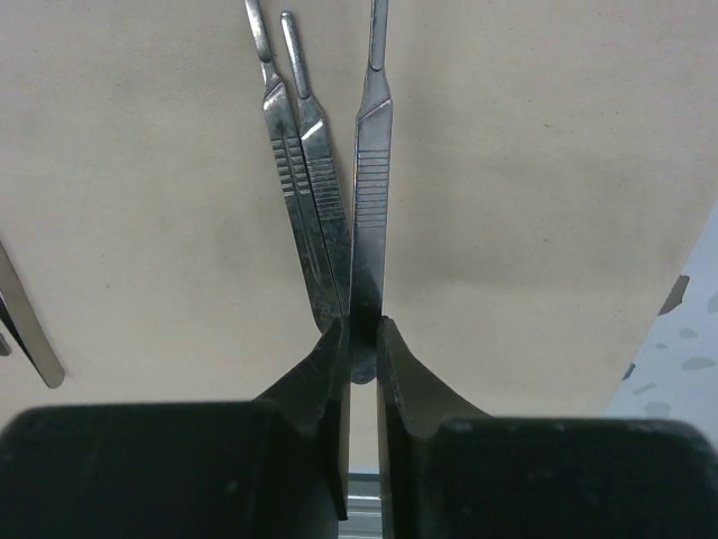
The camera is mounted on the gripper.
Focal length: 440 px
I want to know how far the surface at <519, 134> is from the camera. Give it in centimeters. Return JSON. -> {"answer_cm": 14.2}
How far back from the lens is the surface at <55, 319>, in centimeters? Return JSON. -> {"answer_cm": 19.3}
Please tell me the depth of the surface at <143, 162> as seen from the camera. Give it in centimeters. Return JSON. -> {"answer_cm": 15.2}
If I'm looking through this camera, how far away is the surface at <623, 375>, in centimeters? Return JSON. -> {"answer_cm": 20.1}
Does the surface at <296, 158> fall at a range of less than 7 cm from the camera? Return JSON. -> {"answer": false}
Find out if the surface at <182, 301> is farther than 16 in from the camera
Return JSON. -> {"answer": false}
